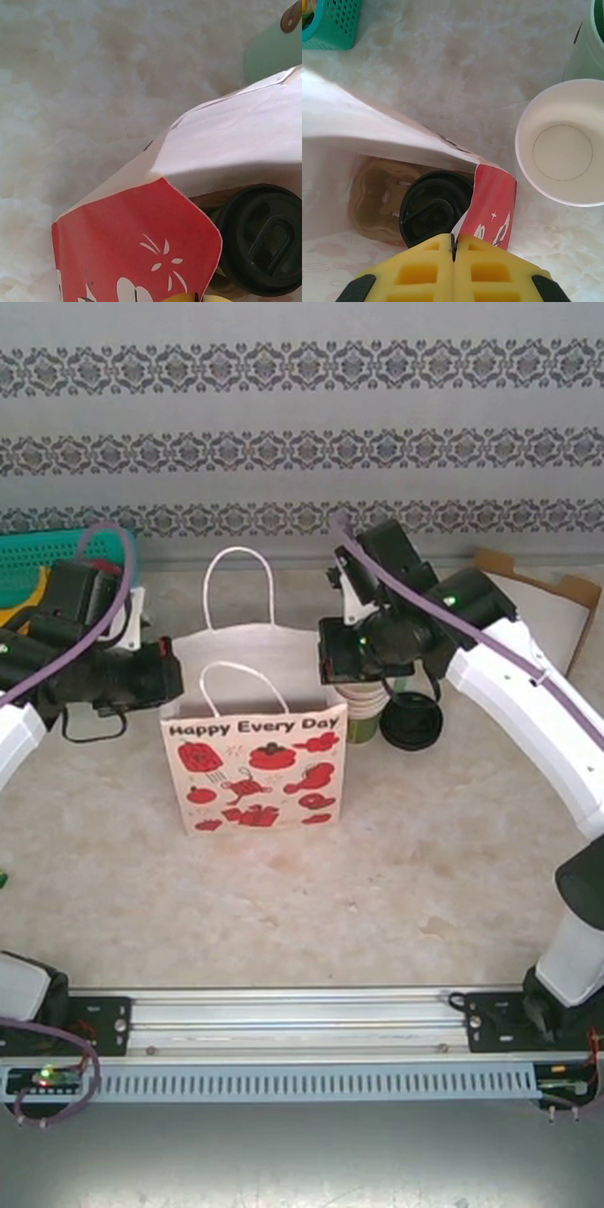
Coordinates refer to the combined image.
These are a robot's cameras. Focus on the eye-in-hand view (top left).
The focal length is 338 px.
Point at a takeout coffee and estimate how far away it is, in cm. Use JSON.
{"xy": [266, 239], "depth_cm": 25.4}
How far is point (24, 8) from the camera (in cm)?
31.1
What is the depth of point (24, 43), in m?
0.31
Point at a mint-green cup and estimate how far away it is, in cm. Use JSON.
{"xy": [279, 50], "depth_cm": 35.8}
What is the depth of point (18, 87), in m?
0.30
